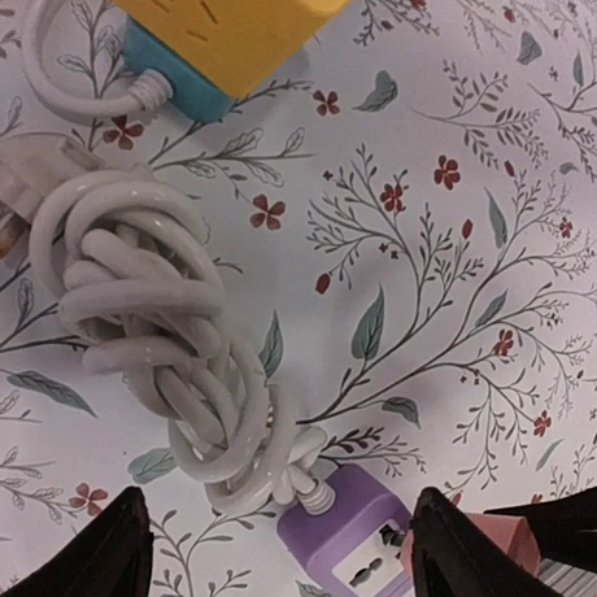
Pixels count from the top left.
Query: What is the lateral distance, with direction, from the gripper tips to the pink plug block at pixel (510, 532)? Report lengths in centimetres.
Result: right: 7.6 centimetres
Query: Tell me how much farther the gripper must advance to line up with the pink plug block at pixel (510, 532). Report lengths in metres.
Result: 0.011 metres
